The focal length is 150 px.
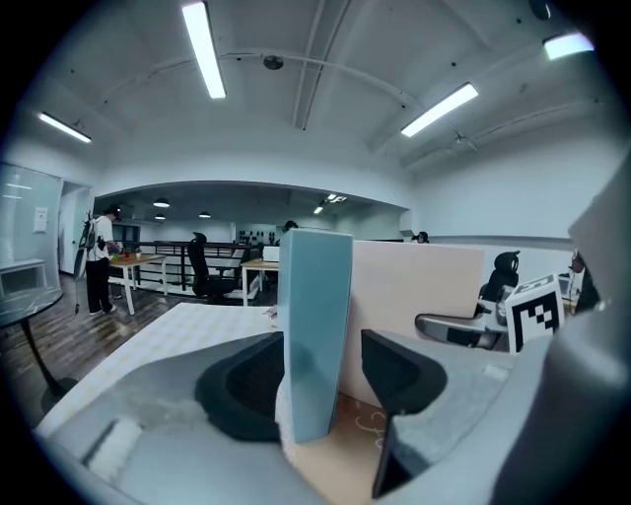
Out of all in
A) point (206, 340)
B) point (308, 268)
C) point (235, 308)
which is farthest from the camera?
point (235, 308)

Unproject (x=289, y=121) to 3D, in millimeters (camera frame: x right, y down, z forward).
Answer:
(-617, -2614, 2231)

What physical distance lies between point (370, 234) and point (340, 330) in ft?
16.499

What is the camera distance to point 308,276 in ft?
0.389

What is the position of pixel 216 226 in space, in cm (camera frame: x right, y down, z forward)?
(-446.8, -134.4, 549.3)

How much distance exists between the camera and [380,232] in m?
4.338

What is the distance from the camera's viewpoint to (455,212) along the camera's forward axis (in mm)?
2136

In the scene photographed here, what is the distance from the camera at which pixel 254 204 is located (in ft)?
17.536

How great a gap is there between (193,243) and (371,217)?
4.747 metres

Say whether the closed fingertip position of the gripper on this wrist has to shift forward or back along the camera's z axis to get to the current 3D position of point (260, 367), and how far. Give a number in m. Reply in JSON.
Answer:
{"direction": "back", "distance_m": 0.044}

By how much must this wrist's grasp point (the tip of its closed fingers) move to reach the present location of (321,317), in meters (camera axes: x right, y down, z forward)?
(-0.008, -0.001, 0.016)

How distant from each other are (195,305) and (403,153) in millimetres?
4088

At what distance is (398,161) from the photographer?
2.885m

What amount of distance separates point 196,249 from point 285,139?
238.6 cm

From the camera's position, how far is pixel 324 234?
0.397 ft

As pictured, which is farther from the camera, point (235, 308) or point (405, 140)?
point (405, 140)

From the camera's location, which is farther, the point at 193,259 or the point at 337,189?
the point at 337,189

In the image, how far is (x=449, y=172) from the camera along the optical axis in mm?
2133

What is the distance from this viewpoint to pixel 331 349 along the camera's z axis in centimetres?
13.3

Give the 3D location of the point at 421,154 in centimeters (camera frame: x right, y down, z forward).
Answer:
(205.3, -213.6, 235.4)

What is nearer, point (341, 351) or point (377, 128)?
point (341, 351)

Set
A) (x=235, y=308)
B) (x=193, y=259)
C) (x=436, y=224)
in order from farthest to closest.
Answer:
(x=436, y=224), (x=193, y=259), (x=235, y=308)

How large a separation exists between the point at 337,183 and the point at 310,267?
2.887 metres

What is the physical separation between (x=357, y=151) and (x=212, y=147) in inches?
110.47

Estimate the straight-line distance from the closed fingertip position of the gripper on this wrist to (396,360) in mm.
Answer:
56

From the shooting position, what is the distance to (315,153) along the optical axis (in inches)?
96.69

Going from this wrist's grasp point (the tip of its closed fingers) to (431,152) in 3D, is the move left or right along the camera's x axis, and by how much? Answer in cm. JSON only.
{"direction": "right", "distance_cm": 208.9}
